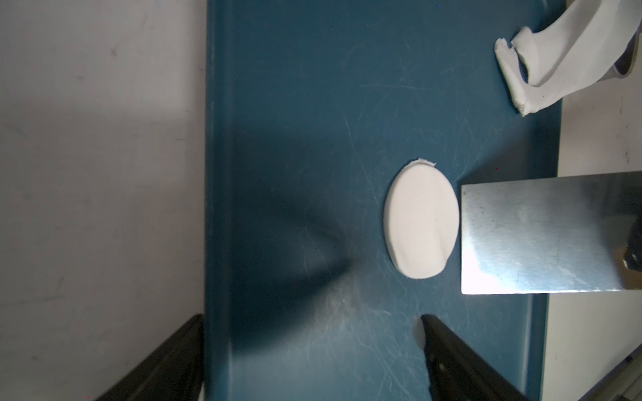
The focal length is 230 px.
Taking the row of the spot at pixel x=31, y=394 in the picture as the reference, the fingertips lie above it.
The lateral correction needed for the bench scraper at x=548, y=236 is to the right.
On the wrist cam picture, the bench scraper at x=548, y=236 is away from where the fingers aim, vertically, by 0.005 m up.
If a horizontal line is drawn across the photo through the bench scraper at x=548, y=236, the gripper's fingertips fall below it.
